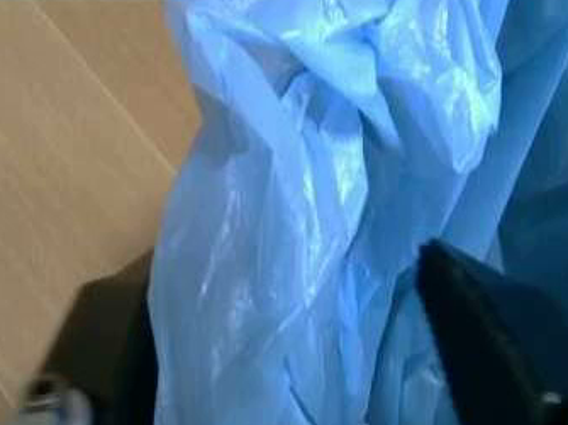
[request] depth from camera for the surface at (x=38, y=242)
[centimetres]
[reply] The depth is 31.8 cm.
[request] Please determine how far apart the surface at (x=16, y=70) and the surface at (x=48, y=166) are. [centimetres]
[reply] It comes to 5.7 cm.
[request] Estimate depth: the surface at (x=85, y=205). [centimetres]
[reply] Depth: 32.8 cm.
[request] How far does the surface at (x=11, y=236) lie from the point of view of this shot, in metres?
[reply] Approximately 0.317 m.
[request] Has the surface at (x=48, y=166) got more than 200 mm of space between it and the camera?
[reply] Yes
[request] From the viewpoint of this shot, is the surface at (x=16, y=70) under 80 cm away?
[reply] Yes
